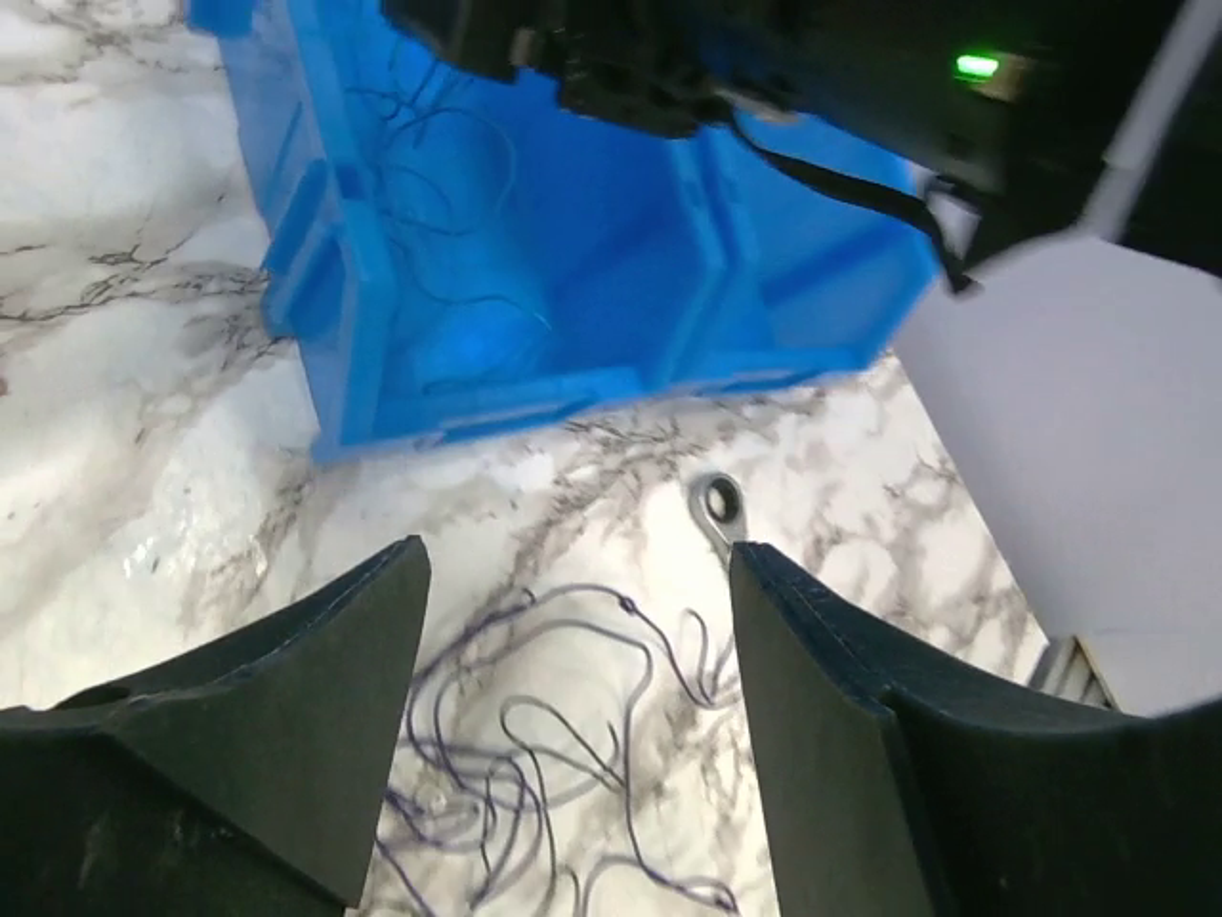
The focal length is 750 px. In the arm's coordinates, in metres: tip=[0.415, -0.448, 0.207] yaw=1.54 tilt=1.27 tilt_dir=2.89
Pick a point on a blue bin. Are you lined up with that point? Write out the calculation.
Blue bin: pixel (499, 262)
Going straight down, the gripper lands at: (334, 637)
Gap right in the image ≈ 0.054 m
Gap up in the image ≈ 0.183 m
Image right, in the arm's axes = (cos(yaw), sin(yaw)) = (cos(1.54), sin(1.54)) = (0.031, 1.000)
Image up, in the arm's axes = (-sin(yaw), cos(yaw)) = (-1.000, 0.031)
Move = gap right × image right + gap up × image up = 0.054 × (0.031, 1.000) + 0.183 × (-1.000, 0.031) = (-0.181, 0.060) m
New position = tip + move = (0.415, -0.448) + (-0.181, 0.060) = (0.234, -0.388) m
Length of the move = √((-0.181)² + 0.060²) = 0.191 m
Lined up (within 0.02 m)? 0.191 ≥ 0.02, so no
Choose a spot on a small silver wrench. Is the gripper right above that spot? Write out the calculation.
Small silver wrench: pixel (715, 495)
Going straight down, the gripper lands at: (334, 637)
Gap right in the image ≈ 0.198 m
Gap up in the image ≈ 0.089 m
Image right, in the arm's axes = (cos(yaw), sin(yaw)) = (cos(1.54), sin(1.54)) = (0.031, 1.000)
Image up, in the arm's axes = (-sin(yaw), cos(yaw)) = (-1.000, 0.031)
Move = gap right × image right + gap up × image up = 0.198 × (0.031, 1.000) + 0.089 × (-1.000, 0.031) = (-0.083, 0.201) m
New position = tip + move = (0.415, -0.448) + (-0.083, 0.201) = (0.332, -0.247) m
Length of the move = √((-0.083)² + 0.201²) = 0.217 m
Lined up (within 0.02 m)? 0.217 ≥ 0.02, so no
